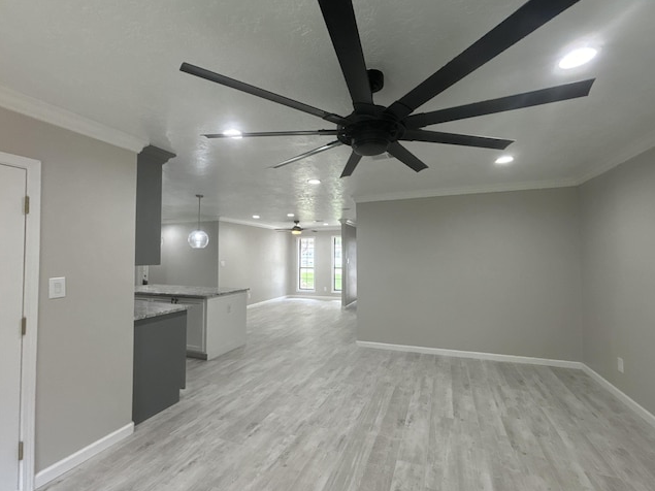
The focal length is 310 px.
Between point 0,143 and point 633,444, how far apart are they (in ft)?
15.2

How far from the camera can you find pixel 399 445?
2309 millimetres

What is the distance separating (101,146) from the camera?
2.27 metres

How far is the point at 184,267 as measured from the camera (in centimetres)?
790

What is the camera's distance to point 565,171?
11.5 ft

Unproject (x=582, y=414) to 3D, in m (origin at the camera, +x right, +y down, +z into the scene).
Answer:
(2.25, 1.49, 2.73)

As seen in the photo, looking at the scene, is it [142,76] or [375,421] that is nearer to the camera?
[142,76]

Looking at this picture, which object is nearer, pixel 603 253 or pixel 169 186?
pixel 603 253

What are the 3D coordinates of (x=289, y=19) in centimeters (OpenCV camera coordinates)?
(-15, -90, 123)

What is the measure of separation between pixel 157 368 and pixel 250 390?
95 cm

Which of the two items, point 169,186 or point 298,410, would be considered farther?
point 169,186

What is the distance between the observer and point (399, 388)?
3.30 metres

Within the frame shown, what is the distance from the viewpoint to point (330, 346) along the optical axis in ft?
16.0

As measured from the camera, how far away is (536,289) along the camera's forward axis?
3.99m

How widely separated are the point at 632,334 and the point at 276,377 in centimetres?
353

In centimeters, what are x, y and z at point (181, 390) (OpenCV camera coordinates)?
(-154, 153, 326)

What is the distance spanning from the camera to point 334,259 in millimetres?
9882

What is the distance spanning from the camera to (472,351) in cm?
423

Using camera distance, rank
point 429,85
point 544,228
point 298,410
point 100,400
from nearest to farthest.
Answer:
1. point 429,85
2. point 100,400
3. point 298,410
4. point 544,228

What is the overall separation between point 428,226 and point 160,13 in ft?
12.9

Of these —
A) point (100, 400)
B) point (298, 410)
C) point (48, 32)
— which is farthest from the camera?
point (298, 410)

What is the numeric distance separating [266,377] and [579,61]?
12.3 feet

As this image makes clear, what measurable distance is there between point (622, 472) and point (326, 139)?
3012 mm
